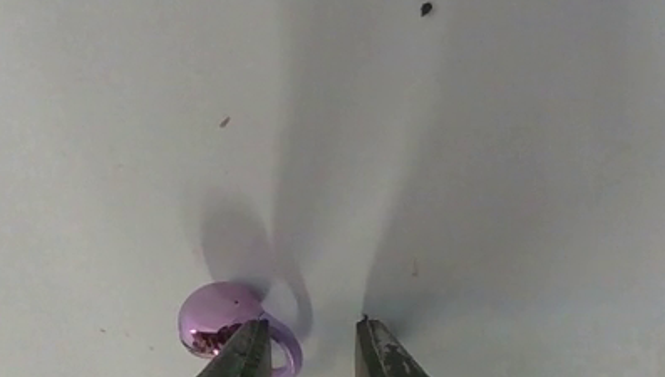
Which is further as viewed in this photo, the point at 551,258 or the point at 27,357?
the point at 27,357

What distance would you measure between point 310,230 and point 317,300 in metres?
0.016

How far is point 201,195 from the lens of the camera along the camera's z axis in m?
0.153

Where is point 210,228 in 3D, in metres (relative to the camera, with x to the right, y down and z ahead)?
(-0.027, 0.009, 0.155)

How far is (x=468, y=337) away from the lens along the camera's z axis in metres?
0.137

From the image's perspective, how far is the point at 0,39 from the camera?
0.527ft

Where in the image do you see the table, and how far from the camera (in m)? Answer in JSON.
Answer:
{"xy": [639, 96], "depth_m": 0.107}

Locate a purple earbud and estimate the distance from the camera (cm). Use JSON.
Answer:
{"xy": [216, 315], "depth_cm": 15.5}

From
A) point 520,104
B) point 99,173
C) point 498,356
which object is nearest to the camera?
point 520,104

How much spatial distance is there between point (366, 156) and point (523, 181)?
0.028 metres

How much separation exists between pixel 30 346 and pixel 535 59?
0.165 meters

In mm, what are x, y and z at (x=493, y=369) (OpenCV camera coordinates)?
(31, 35, 138)

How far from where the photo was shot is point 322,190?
5.46 inches

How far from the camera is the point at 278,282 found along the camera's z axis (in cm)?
15.3

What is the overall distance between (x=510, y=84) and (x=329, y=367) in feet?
0.246

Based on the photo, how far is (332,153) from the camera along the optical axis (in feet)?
0.440

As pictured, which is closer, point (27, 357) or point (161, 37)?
point (161, 37)

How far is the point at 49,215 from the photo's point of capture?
178 mm

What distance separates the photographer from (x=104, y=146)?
0.160 m
